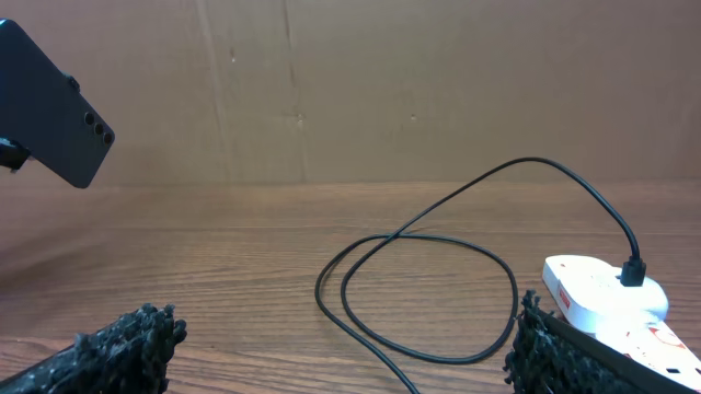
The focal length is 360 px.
The range from the camera to the brown cardboard wall seen at (351, 89) is 576 millimetres.
distance from the socket seen at (608, 296) to the brown cardboard wall seen at (351, 89) is roughly 440 millimetres
The image puts point (133, 55) at a depth of 605 millimetres.
